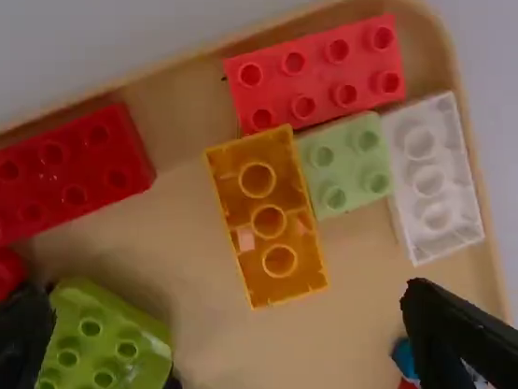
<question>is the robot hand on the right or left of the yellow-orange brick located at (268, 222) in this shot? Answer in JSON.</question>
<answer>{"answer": "left"}</answer>
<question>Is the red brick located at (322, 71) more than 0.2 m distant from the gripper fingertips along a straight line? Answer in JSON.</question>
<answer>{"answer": false}</answer>
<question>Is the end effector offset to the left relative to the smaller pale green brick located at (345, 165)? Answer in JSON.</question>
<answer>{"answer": true}</answer>
